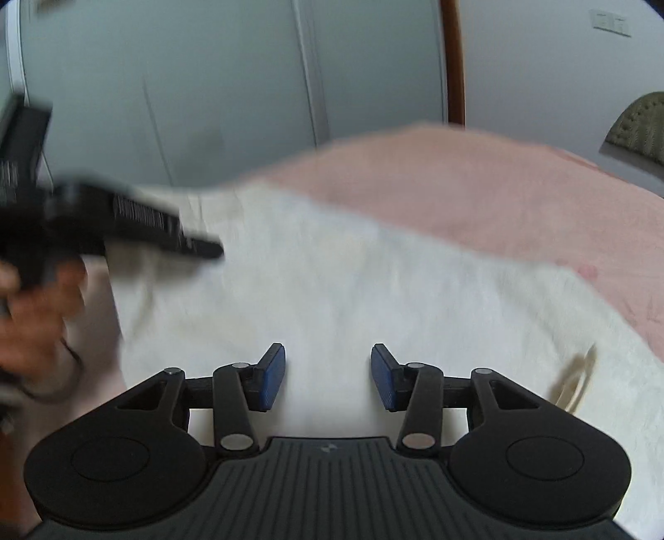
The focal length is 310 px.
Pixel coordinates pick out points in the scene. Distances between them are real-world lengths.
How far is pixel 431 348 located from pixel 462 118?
1.542 metres

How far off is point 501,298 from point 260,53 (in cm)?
86.8

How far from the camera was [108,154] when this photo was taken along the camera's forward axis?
542 millimetres

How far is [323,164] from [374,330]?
37.4cm

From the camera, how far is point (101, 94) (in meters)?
0.459

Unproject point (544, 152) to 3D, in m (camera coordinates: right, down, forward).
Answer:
(0.414, -0.255, 0.462)

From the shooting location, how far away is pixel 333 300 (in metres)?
0.186

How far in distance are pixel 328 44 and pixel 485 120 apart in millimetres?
882

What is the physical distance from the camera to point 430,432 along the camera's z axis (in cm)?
6.1

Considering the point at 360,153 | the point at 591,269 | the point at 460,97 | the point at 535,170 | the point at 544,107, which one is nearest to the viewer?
the point at 591,269

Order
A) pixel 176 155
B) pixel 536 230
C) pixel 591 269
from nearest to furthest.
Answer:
pixel 591 269, pixel 536 230, pixel 176 155

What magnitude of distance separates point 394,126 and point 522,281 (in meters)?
1.144

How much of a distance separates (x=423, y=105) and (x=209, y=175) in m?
1.015

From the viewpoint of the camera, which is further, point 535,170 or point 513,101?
point 513,101

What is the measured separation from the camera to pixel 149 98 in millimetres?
545

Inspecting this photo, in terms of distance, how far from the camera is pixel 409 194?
0.348 metres

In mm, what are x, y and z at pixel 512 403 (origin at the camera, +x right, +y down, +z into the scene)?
(51, 35, 73)

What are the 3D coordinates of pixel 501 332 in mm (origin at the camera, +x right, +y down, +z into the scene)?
(104, 32, 171)

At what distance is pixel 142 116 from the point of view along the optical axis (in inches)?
21.88

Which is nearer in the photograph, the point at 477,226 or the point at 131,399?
the point at 131,399

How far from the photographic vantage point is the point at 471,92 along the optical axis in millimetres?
1193

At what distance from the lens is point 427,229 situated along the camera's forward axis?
28.0 cm

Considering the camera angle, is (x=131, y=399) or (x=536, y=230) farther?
(x=536, y=230)
